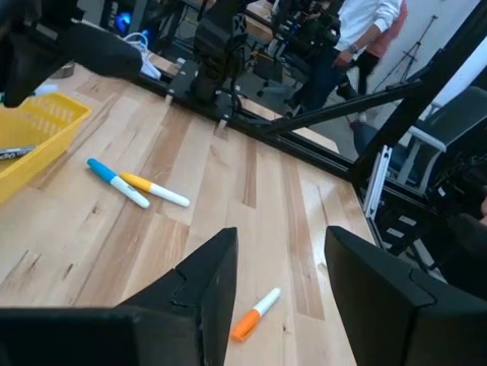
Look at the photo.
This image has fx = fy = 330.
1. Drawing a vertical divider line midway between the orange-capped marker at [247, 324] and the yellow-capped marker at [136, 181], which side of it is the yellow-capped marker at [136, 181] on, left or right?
Left
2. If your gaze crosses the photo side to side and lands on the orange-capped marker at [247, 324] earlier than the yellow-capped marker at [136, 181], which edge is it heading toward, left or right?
Left
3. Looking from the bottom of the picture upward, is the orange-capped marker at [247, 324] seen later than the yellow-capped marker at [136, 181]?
No
